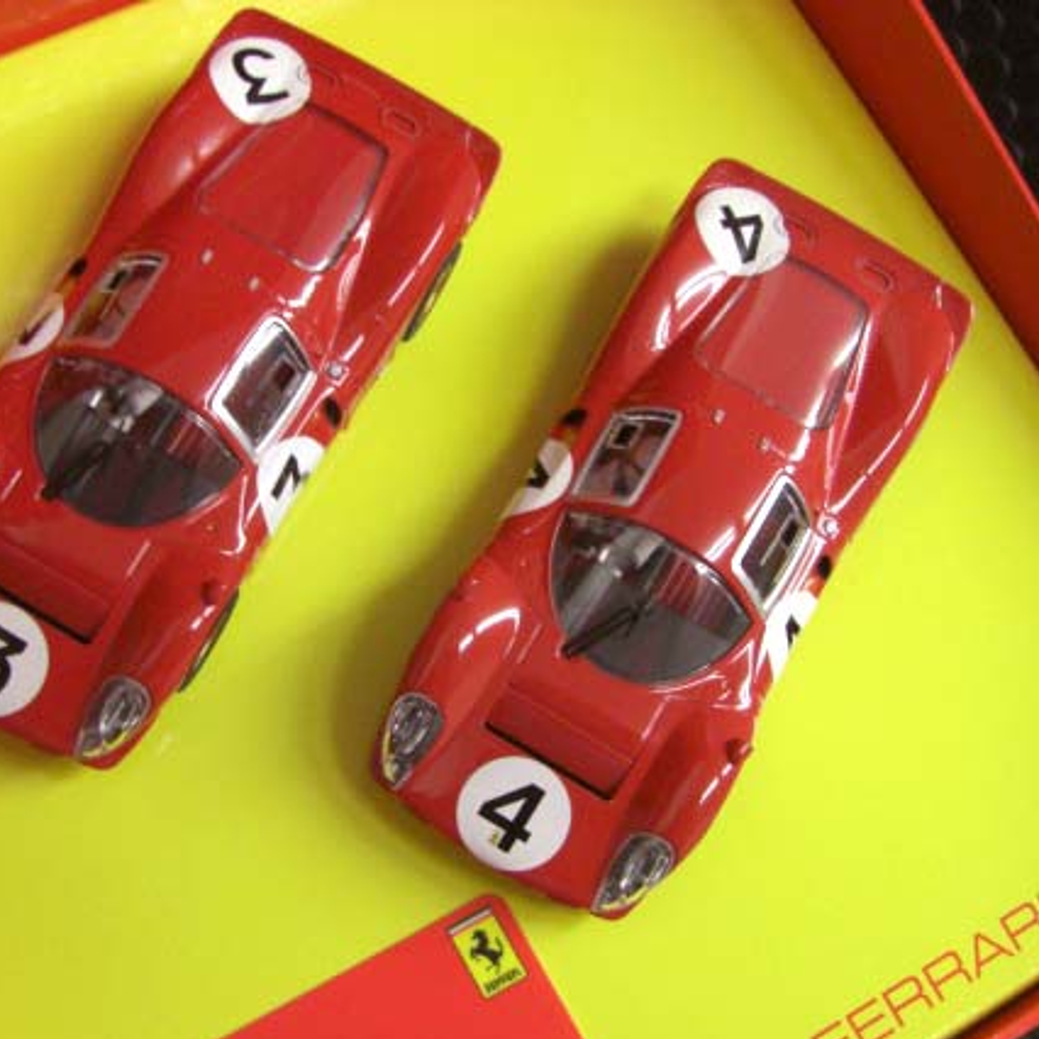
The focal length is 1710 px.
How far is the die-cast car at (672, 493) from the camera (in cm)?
29.4
